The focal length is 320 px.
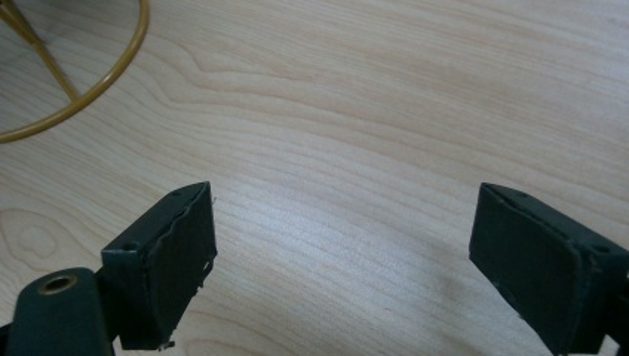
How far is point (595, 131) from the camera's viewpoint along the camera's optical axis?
0.147m

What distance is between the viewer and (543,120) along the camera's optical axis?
5.99 inches

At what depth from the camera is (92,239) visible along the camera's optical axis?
159mm

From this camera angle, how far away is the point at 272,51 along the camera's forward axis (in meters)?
0.196

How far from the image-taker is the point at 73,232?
16.3cm

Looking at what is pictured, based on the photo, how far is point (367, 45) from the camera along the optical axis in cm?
18.6

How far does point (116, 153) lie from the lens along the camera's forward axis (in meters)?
0.179

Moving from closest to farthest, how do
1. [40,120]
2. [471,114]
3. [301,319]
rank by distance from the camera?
1. [301,319]
2. [471,114]
3. [40,120]

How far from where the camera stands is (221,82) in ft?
0.624

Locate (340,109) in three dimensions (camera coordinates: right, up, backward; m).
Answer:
(0.014, 0.036, -0.170)

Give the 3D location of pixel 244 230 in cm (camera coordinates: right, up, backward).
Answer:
(-3.3, -2.5, -15.1)

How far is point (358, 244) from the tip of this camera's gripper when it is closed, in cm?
3.8

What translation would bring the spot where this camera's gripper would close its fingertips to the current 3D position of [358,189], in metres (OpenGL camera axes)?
(0.012, 0.001, -0.039)

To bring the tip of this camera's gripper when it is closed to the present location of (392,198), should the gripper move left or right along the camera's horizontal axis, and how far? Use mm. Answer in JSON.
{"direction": "right", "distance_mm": 27}

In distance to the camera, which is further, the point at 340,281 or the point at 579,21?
the point at 579,21

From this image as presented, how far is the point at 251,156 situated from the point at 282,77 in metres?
0.052

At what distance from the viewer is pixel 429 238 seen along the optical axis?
5.46 inches

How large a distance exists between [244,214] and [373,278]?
0.066 metres

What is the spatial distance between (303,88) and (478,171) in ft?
0.326

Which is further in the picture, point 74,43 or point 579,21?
point 74,43

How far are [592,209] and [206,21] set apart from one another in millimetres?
239

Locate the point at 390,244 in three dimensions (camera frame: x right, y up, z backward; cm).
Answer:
(3.3, -2.9, -14.0)

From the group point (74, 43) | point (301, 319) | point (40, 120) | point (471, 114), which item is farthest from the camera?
point (74, 43)

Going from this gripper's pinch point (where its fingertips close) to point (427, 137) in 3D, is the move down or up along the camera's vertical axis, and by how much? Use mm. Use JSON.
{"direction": "up", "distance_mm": 26}

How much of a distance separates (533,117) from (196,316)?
0.180 meters

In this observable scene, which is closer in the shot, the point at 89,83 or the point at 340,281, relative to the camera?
the point at 340,281

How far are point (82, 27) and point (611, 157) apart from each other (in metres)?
0.325
